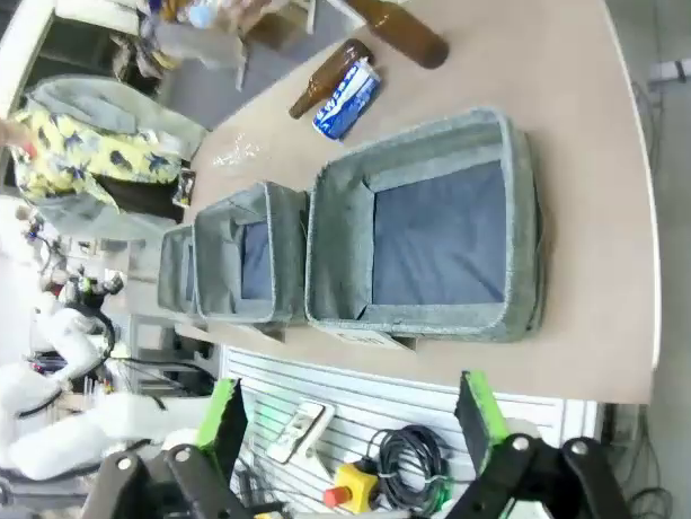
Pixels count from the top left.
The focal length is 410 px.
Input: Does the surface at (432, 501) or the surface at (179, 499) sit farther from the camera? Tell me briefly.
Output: The surface at (432, 501).
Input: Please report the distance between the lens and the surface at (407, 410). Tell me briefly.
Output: 65.0 centimetres or so.
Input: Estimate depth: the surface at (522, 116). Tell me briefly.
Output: Around 41.8 centimetres.
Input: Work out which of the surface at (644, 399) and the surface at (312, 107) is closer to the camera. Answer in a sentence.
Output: The surface at (644, 399) is the nearer one.
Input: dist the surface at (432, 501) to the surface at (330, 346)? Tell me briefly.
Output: Around 29.6 centimetres.
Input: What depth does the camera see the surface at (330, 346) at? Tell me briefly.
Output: Estimated at 61.3 centimetres.
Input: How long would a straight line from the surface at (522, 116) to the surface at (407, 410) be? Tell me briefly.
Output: Looks like 48.9 centimetres.
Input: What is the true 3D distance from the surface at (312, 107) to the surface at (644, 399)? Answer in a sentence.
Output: The distance is about 67.4 centimetres.
